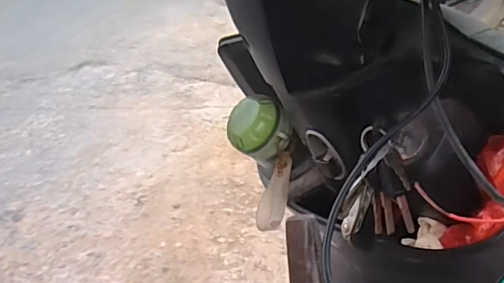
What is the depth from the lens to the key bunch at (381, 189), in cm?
42.2
